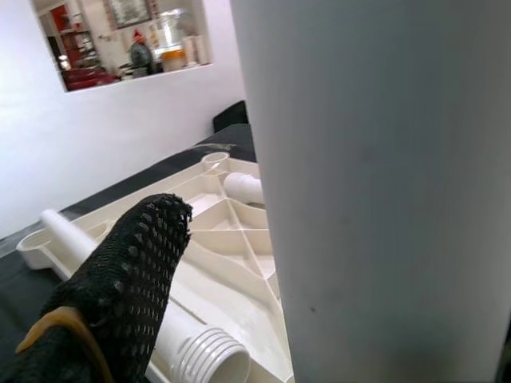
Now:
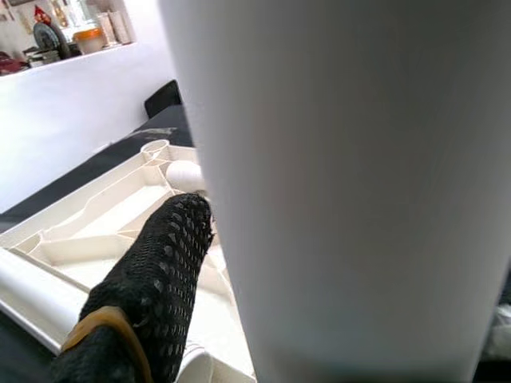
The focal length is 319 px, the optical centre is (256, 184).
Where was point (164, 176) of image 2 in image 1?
[221, 186]
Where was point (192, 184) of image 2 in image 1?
[249, 196]
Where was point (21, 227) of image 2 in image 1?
[91, 215]
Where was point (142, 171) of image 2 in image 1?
[201, 179]
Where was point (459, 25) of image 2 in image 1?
out of view
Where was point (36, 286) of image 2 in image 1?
hidden
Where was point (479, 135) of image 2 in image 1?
out of view
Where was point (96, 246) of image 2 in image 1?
hidden
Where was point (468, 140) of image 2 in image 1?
out of view
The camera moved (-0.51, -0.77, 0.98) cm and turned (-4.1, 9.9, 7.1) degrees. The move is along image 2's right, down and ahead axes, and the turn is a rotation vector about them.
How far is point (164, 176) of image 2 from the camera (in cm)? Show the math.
Same point in image 1: (221, 186)
Lens distortion: small
Corrected for the turn = (221, 186) rotated by (4.1, -9.9, -7.1) degrees = (163, 171)
Disparity in y = 171 − 176 = -5 px, too small to triangulate
Depth ≈ 44.8 cm
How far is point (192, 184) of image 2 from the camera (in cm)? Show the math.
Same point in image 1: (249, 196)
Lens distortion: small
Corrected for the turn = (249, 196) rotated by (4.1, -9.9, -7.1) degrees = (193, 177)
Disparity in y = 177 − 184 = -7 px, too small to triangulate
Depth ≈ 38.8 cm
